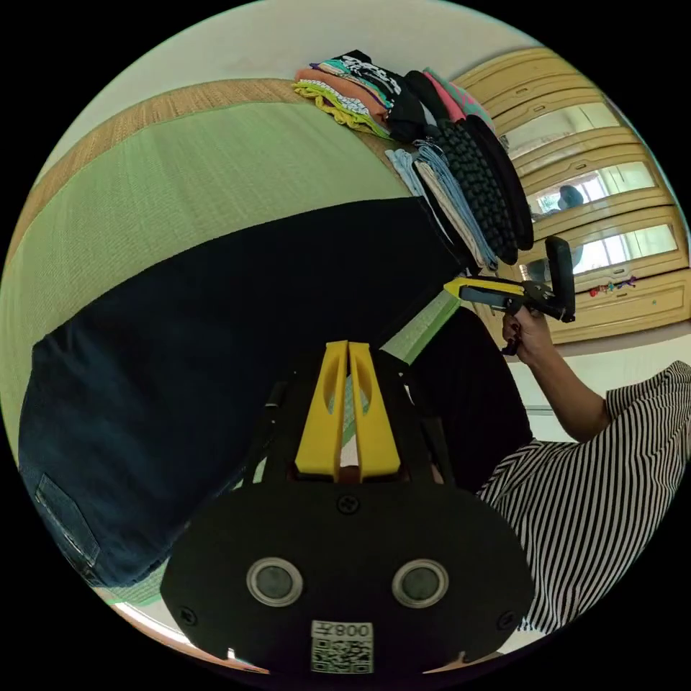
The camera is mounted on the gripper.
From the look of it, the spot at pixel x=302, y=173 is 32.2 centimetres from the camera.
The estimated depth of the spot at pixel x=367, y=317 from the camera is 31.5 centimetres.
The distance from the camera to the spot at pixel x=389, y=472 is 6.2 centimetres.
The camera is separated from the spot at pixel x=207, y=364 by 20.1 centimetres.
The segment joining the spot at pixel x=389, y=472 and the spot at pixel x=249, y=276 has a length of 26.5 centimetres.
The spot at pixel x=249, y=276 has a depth from the camera of 23.4 centimetres.
